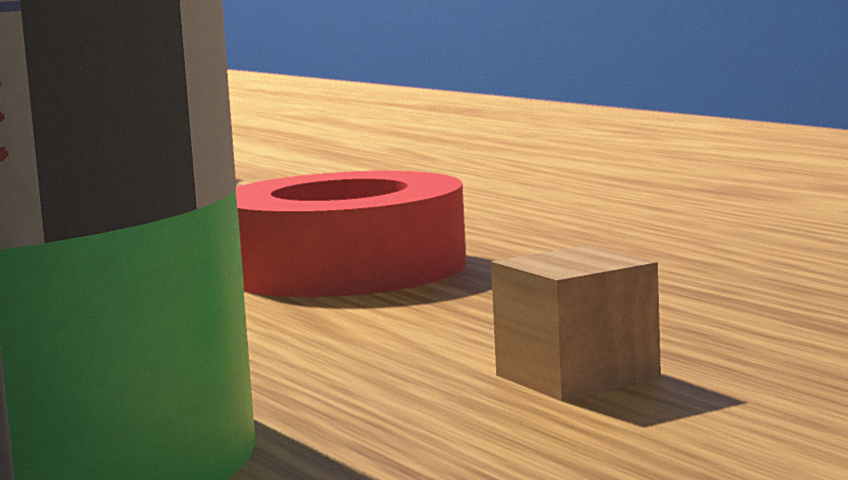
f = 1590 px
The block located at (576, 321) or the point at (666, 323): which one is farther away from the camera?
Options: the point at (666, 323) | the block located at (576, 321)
the point at (666, 323)
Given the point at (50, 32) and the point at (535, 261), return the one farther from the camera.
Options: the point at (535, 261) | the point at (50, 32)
the point at (535, 261)
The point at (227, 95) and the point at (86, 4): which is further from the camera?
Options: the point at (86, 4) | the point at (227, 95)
the point at (227, 95)
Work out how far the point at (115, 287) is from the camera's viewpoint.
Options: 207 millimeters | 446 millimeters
207 millimeters
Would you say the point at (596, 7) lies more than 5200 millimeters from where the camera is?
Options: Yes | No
No
